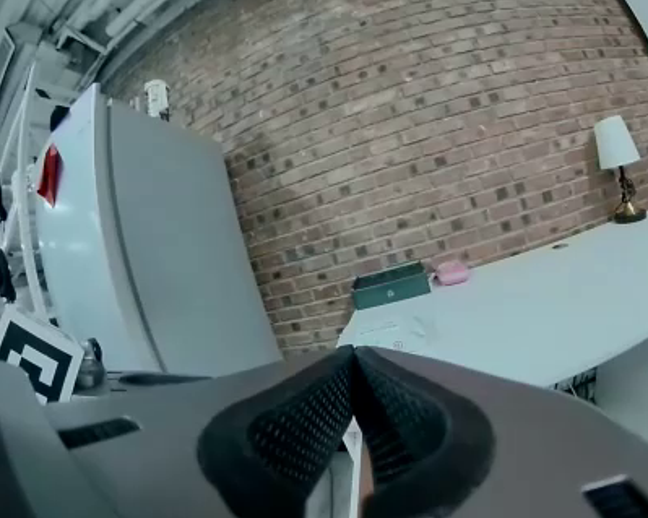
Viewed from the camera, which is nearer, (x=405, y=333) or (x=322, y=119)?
(x=405, y=333)

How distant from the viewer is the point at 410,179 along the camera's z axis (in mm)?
847

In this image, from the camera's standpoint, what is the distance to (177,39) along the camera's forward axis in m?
1.03

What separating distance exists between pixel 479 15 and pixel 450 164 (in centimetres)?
73.0

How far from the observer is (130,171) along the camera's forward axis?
549 millimetres

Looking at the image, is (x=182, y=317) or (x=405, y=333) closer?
(x=405, y=333)

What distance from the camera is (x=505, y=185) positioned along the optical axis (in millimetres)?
749

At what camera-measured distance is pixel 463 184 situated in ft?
2.61

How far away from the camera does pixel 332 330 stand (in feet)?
3.44

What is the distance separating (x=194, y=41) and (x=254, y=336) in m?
1.58

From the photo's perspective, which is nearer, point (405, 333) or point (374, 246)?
point (405, 333)

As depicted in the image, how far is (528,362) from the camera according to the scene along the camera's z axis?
318 mm

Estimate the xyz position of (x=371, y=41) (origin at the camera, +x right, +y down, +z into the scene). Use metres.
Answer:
(0.177, -0.903, 0.773)

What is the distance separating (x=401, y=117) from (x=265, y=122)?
584mm

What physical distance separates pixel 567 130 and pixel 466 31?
597 millimetres

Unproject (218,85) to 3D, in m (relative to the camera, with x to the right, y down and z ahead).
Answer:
(-0.548, -0.835, 0.997)

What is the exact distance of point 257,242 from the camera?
3.513 ft

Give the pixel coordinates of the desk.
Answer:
[591,278]
